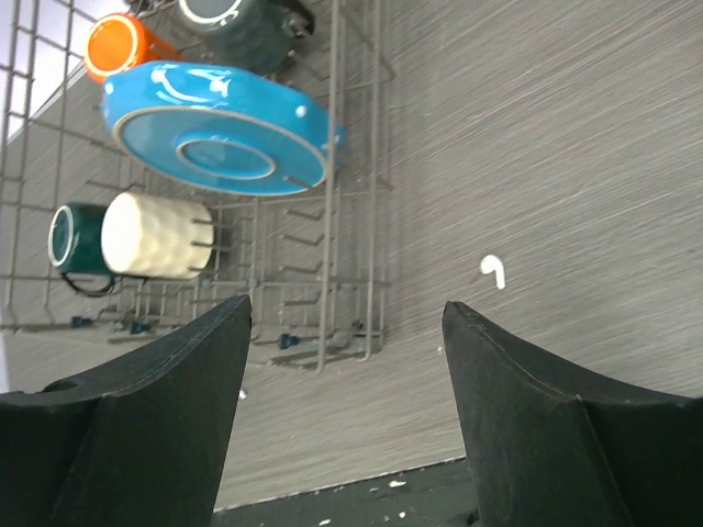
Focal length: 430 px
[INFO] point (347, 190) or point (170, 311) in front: point (347, 190)
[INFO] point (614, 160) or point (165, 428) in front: point (165, 428)
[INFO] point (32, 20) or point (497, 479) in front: point (497, 479)
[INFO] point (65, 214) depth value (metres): 0.482
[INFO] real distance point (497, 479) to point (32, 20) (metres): 0.708
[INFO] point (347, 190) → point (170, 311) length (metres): 0.280
